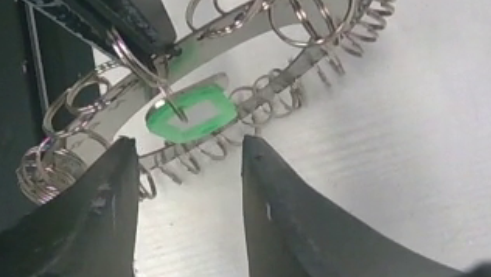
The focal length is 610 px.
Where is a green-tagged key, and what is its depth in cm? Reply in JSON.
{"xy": [208, 109], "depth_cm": 16.5}
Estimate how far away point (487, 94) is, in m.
0.273
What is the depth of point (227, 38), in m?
0.158
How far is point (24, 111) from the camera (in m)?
0.323
